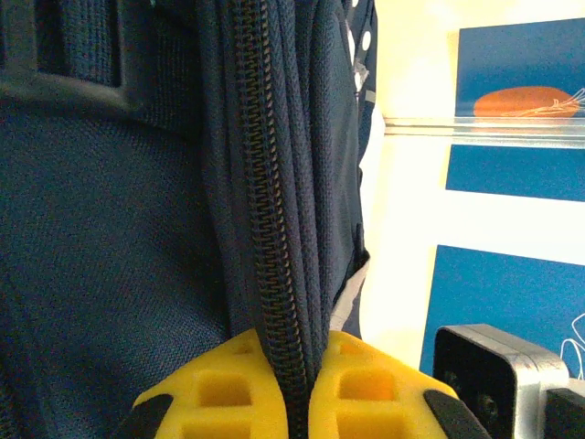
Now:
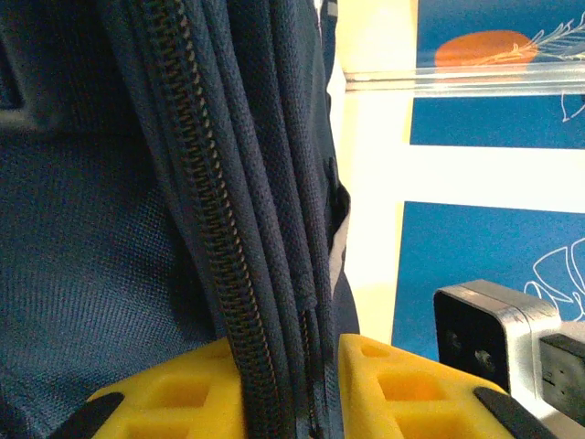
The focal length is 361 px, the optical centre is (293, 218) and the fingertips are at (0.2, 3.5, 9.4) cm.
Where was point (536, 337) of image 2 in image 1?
[544, 388]
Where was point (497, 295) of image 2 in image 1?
[506, 341]
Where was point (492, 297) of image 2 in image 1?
[501, 342]
